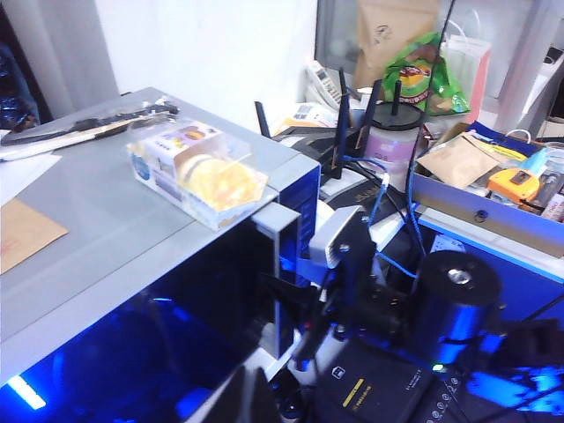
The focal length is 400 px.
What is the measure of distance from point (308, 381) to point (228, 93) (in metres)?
0.638

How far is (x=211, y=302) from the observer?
0.409m

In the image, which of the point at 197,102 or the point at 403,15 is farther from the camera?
the point at 403,15

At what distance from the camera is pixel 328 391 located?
764 millimetres

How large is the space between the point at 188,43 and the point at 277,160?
43.4 centimetres

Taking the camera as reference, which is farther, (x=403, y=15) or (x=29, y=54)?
(x=403, y=15)

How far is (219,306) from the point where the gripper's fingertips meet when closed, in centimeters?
34.3

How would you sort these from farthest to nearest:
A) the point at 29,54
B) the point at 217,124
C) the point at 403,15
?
1. the point at 403,15
2. the point at 29,54
3. the point at 217,124

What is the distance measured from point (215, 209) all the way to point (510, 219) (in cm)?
61.9

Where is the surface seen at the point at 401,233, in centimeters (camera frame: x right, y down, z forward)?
(23.2, 4.3, 83.1)

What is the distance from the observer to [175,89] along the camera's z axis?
2.568 feet

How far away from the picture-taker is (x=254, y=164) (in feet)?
1.496

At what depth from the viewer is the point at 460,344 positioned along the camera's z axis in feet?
1.056

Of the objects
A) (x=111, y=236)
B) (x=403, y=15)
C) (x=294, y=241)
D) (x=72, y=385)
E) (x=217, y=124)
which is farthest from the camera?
(x=403, y=15)

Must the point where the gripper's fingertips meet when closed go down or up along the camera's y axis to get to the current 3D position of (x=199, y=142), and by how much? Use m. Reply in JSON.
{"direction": "up", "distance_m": 0.102}

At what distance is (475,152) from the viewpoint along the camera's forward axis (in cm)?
84.8

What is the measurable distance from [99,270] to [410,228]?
24.81 inches

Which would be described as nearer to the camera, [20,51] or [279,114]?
[20,51]

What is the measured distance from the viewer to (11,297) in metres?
0.302

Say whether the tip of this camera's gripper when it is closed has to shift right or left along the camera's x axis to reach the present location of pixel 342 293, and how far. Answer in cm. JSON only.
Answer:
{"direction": "right", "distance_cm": 5.9}

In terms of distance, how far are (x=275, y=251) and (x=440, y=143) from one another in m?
0.662

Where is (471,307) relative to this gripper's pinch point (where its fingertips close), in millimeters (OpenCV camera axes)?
(143, 32, 201)

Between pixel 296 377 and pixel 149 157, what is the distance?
24.09 inches

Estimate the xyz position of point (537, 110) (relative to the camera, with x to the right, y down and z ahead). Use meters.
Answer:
(0.750, -0.309, 1.218)

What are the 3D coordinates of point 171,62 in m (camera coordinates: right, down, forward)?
(-0.220, -0.280, 0.749)

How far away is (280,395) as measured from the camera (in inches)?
31.83

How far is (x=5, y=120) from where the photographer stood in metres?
0.599
